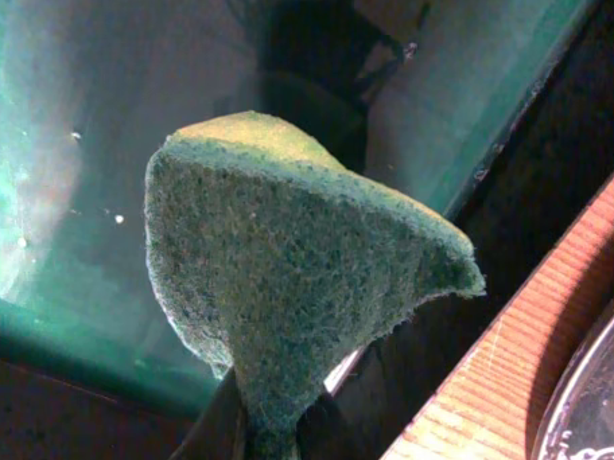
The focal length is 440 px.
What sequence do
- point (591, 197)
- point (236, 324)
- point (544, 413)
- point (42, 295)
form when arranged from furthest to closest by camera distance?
point (544, 413), point (42, 295), point (591, 197), point (236, 324)

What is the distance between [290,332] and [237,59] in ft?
0.301

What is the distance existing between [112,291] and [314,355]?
117mm

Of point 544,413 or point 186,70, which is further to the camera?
point 544,413

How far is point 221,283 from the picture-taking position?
78 mm

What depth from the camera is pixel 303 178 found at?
0.069 m

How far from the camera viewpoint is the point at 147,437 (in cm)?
17.6

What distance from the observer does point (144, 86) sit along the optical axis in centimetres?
13.3

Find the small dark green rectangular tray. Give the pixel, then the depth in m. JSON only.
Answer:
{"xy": [107, 140], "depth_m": 0.140}

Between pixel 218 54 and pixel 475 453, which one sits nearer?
pixel 218 54

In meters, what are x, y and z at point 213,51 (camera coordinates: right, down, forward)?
(-0.028, -0.054, 0.130)

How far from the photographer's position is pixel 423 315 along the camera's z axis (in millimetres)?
152

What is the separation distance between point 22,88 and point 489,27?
0.470 feet

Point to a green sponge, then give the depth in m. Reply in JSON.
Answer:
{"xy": [288, 273], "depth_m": 0.072}

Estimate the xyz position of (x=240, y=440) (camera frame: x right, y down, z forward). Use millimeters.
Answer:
(-10, 33, 67)

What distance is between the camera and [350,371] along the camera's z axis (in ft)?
0.598

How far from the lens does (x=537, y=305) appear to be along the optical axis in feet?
0.581

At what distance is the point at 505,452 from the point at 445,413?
0.040 m

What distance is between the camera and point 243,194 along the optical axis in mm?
70
